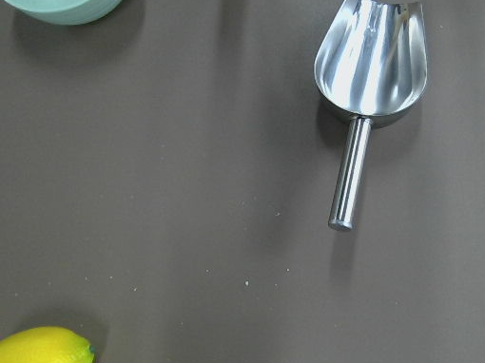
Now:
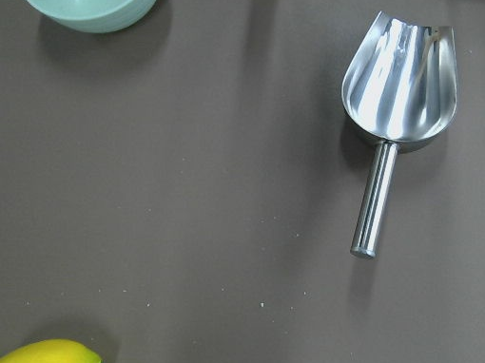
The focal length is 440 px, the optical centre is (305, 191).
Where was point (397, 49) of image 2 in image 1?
[368, 28]
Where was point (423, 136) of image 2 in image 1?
[396, 110]
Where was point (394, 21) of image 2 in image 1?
[363, 0]
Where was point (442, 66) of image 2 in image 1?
[413, 42]
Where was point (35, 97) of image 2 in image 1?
[13, 91]
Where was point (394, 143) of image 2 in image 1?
[367, 118]
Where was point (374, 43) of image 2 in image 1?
[344, 22]
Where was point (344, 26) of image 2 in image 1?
[316, 7]
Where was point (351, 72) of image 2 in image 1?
[323, 52]
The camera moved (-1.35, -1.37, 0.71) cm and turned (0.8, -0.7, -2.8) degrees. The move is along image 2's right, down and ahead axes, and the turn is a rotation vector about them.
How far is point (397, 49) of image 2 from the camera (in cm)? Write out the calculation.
In image 1: (368, 28)
Lens distortion: small
With the camera's turn undone = (368, 28) rotated by (-0.8, 0.7, 2.8) degrees = (381, 38)
Parallax in x = 381 - 397 = -16 px
Pixels from centre = 381 - 305 = 76 px
Depth = (focal length * move right - pixels from centre * move ahead) / parallax = (440 * (-1.35) - 76 * 0.71) / (-16) = (-594 - 53.96) / (-16) = -647.96 / (-16) = 40.5 cm
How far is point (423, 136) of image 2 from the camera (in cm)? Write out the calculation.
In image 1: (396, 110)
Lens distortion: small
With the camera's turn undone = (396, 110) rotated by (-0.8, 0.7, 2.8) degrees = (405, 121)
Parallax in x = 405 - 423 = -18 px
Pixels from centre = 405 - 305 = 100 px
Depth = (focal length * move right - pixels from centre * move ahead) / parallax = (440 * (-1.35) - 100 * 0.71) / (-18) = (-594 - 71) / (-18) = -665 / (-18) = 36.9 cm
